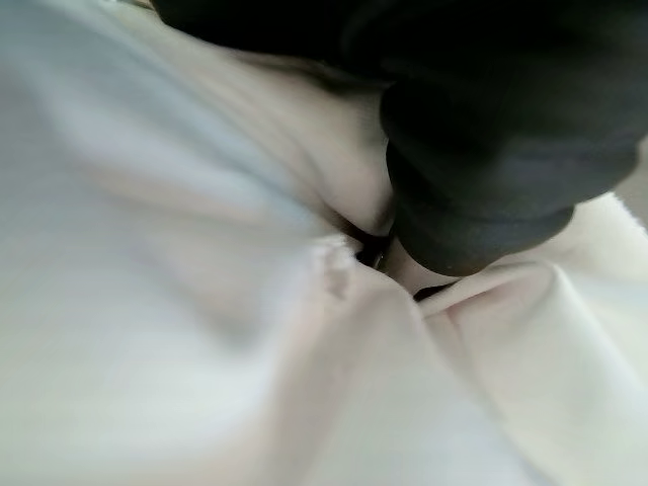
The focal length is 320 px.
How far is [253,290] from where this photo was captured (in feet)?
0.28

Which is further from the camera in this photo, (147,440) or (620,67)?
(147,440)

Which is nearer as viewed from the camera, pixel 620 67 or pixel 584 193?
pixel 620 67

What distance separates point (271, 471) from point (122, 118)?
106mm

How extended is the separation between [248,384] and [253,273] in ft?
0.09

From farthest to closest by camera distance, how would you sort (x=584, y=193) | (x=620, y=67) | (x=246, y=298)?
(x=246, y=298) → (x=584, y=193) → (x=620, y=67)

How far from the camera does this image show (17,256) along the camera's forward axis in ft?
0.23

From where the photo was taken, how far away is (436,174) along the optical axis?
0.215 feet

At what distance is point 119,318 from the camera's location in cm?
7.1

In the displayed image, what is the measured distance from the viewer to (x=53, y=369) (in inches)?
2.54

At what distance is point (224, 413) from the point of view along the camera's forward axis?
2.91 inches

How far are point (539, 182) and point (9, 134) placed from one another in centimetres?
12.6

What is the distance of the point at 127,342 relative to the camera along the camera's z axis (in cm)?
7.0

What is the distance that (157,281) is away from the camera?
0.254 ft

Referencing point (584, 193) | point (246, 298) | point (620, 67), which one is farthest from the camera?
point (246, 298)

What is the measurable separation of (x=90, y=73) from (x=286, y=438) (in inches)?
4.71

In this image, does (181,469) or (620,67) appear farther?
(181,469)

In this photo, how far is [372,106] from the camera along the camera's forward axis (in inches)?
2.85

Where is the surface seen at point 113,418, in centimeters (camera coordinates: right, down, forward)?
(-4.5, 3.3, 6.6)

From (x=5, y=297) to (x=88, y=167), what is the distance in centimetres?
3.8

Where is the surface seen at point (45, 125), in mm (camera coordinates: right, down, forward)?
(-77, -37, 84)

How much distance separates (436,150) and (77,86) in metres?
0.10

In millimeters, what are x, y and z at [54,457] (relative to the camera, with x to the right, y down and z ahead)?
(-55, 39, 62)
